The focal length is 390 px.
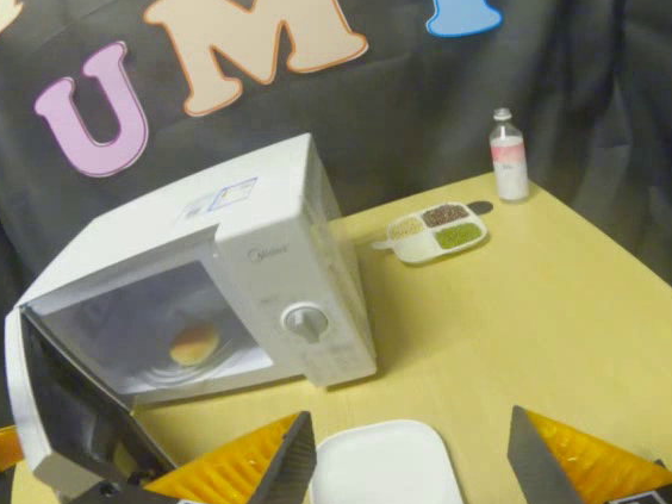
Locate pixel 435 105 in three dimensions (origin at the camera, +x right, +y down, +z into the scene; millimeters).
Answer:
(184, -328, 675)

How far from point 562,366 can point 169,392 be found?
20.66 inches

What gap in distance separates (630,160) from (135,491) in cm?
102.2

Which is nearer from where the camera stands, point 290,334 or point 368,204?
point 290,334

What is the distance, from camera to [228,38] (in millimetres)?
578

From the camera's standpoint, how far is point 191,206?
0.416 meters

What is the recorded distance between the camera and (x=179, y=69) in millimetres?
605

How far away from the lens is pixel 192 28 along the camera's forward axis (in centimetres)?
55.7

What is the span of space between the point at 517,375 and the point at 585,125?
27.57 inches

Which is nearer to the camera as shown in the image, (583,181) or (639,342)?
(639,342)

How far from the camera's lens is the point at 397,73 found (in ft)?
2.093

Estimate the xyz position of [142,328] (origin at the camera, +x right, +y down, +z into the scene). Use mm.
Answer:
(-345, 145, 594)

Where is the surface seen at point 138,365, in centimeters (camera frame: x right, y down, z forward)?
(-32.5, 19.7, 52.8)

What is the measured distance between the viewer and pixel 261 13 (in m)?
0.556

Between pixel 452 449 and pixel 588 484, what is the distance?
11.40 inches

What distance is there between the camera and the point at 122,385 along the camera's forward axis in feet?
1.662

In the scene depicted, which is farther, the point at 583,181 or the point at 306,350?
the point at 583,181

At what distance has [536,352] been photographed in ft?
1.215

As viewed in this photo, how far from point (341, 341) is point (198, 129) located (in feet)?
1.805

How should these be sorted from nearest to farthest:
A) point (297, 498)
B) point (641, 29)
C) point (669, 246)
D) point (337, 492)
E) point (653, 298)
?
point (297, 498) → point (337, 492) → point (653, 298) → point (641, 29) → point (669, 246)

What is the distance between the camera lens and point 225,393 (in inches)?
19.28

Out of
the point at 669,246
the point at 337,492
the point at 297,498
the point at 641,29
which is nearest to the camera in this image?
the point at 297,498

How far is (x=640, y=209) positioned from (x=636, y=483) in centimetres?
98.0
